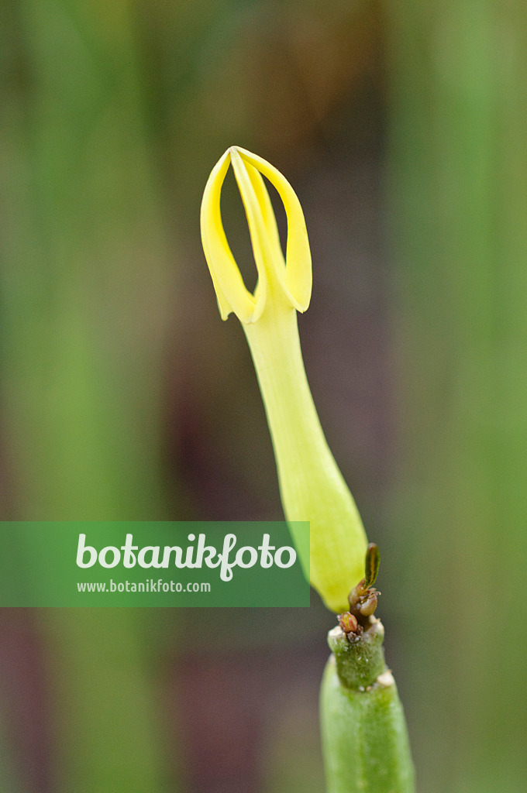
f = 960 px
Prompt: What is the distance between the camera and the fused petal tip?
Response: The fused petal tip sits 8.8 cm from the camera.

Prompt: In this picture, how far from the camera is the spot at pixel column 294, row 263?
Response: The depth of the spot at pixel column 294, row 263 is 9.1 cm.

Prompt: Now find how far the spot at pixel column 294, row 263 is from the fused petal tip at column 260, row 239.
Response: The straight-line distance between the fused petal tip at column 260, row 239 and the spot at pixel column 294, row 263 is 0.5 cm.

